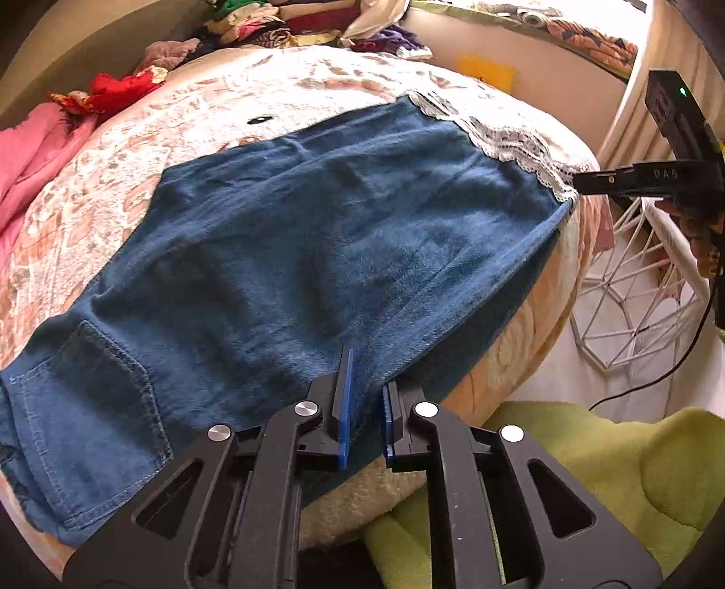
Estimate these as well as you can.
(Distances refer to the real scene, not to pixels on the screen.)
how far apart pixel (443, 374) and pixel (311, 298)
Approx. 3.0 inches.
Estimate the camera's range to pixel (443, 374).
Approx. 5.1 inches.
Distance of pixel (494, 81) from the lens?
Approx. 42.5 inches.
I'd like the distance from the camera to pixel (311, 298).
Approx. 5.5 inches.
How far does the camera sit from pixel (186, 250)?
Approx. 5.0 inches.
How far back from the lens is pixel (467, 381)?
Approx. 5.8 inches.
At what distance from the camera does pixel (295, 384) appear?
Approx. 4.6 inches.
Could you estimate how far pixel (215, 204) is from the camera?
Approx. 6.2 inches.
